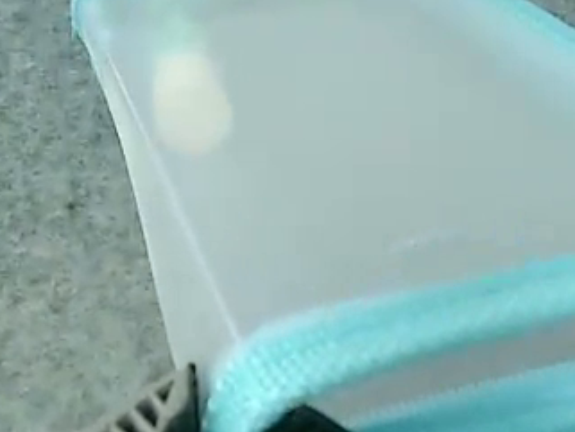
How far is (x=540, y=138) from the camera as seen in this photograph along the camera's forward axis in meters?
0.219

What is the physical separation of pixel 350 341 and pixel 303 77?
135 mm

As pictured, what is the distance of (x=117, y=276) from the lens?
21.9 cm

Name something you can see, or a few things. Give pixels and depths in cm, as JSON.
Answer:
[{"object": "pouch", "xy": [439, 167], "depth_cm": 21.3}]

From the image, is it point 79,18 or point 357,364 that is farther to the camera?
point 79,18

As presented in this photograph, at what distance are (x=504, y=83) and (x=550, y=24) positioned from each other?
1.21 inches

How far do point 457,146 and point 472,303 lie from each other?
10.0 centimetres

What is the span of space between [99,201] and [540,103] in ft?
0.420

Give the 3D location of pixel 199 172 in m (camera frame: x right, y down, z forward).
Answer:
(-0.023, -0.011, 0.214)

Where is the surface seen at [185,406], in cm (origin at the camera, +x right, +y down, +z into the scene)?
(-1.5, 2.8, 12.0)

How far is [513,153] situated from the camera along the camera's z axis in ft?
0.707

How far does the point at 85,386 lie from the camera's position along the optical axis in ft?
0.667

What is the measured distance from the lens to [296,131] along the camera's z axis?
224 millimetres

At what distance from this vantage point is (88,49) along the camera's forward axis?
264 millimetres

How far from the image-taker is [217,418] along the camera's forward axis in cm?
11.7

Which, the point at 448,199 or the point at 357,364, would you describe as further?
the point at 448,199

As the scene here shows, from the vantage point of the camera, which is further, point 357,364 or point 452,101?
point 452,101

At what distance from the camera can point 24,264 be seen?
0.225 m
